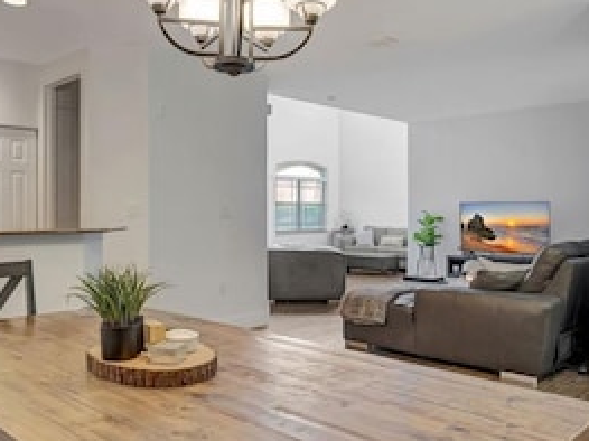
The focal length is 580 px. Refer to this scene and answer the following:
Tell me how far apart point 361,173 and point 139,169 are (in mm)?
7554

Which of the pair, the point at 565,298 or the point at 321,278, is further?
the point at 321,278

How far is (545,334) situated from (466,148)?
5.71m

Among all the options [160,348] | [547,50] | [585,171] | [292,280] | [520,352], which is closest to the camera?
[160,348]

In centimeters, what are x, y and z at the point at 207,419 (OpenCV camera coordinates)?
(-18, 40, 117)

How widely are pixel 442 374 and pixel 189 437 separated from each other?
72 cm

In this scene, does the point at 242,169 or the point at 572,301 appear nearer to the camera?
the point at 572,301

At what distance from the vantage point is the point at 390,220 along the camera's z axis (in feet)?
37.7

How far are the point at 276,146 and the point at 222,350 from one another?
9.56 meters

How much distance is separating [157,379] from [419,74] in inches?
214

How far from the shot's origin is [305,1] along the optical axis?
2059 millimetres

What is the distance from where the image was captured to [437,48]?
200 inches

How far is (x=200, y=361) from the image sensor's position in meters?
1.46

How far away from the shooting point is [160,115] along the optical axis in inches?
188

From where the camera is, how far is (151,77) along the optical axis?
184 inches

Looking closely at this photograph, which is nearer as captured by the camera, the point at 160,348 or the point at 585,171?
the point at 160,348

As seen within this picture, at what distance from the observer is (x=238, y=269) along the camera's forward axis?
5444 millimetres

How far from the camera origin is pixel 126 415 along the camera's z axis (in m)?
1.18

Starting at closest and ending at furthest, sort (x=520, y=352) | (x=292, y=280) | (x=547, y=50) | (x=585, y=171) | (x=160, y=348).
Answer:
(x=160, y=348), (x=520, y=352), (x=547, y=50), (x=292, y=280), (x=585, y=171)

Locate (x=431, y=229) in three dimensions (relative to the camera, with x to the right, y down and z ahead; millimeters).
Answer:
(2137, 128, 9452)

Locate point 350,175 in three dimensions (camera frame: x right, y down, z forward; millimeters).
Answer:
(1087, -931, 11915)

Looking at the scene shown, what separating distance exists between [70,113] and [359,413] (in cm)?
528

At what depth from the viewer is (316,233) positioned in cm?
1167
